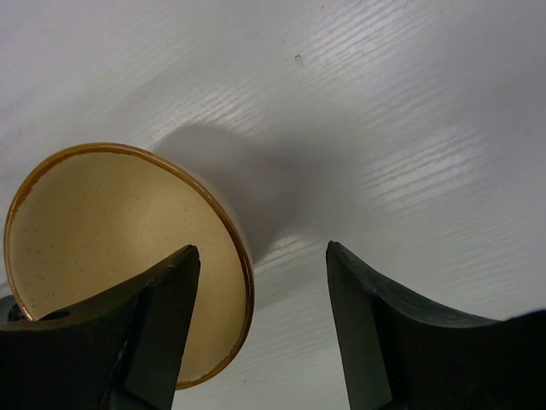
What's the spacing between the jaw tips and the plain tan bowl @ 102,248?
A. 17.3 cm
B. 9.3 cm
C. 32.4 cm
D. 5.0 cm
B. 9.3 cm
